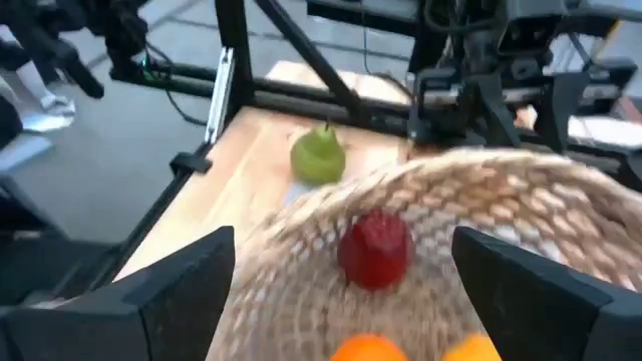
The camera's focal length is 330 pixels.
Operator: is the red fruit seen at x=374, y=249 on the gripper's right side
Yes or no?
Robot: Yes.
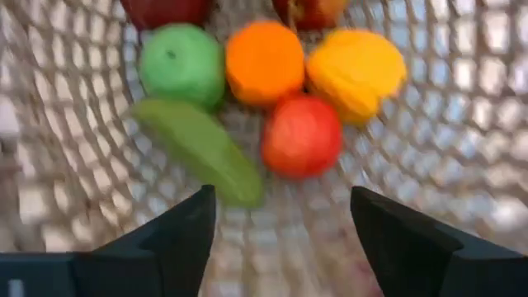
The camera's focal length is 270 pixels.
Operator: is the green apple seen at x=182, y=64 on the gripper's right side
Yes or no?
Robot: No.
